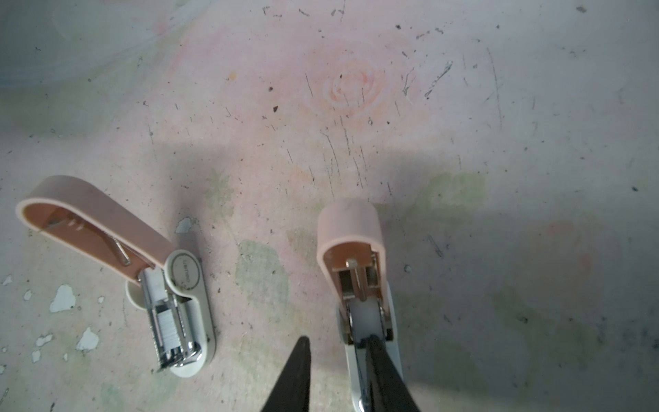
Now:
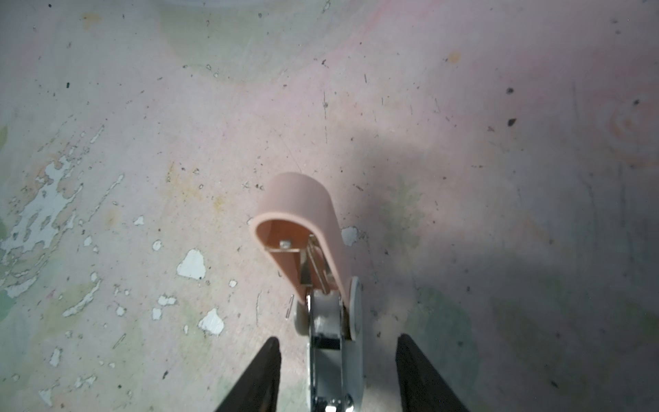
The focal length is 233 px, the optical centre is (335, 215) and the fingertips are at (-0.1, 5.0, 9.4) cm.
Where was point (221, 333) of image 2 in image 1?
[97, 345]
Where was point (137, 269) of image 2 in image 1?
[12, 324]
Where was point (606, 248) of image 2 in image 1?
[344, 172]
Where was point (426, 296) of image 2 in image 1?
[246, 247]
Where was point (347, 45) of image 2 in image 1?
[159, 86]
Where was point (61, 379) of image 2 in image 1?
out of view
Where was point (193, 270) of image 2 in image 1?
[64, 303]
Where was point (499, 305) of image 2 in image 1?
[292, 234]
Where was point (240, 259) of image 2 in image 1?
[104, 277]
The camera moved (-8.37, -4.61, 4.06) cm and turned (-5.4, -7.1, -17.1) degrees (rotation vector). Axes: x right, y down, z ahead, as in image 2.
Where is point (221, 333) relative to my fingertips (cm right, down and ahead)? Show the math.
In image 1: (97, 345)
Lens distortion: small
With the camera's turn undone = (97, 345) rotated by (5.4, 7.1, 17.1) degrees = (135, 245)
Shift in y = 245 − 333 = -88 px
Pixels from centre = 245 − 215 = 30 px
Depth = (focal length × move down − pixels from centre × move ahead) / shift = (233 × (-4.61) − 30 × 4.06) / (-88) = (-1074.13 − 121.8) / (-88) = -1195.93 / (-88) = 13.6 cm
Right of the camera ≈ -6.6 cm
Down from the camera ≈ 6.4 cm
From the fingertips = (right, down, depth) − fingertips = (-6.6, 6.4, 13.6) − (-0.1, 5.0, 9.4) = (-6.5, 1.4, 4.2) cm
Between the fingers? no
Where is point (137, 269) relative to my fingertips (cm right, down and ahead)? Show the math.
In image 1: (12, 324)
Lens distortion: small, but non-square pixels can throw off triangulation
Depth by eye ≈ 15.4 cm
Right of the camera ≈ -13.2 cm
Down from the camera ≈ 3.4 cm
From the fingertips = (right, down, depth) − fingertips = (-13.2, 3.4, 15.4) − (-0.1, 5.0, 9.4) = (-13.1, -1.6, 6.0) cm
Between the fingers? no
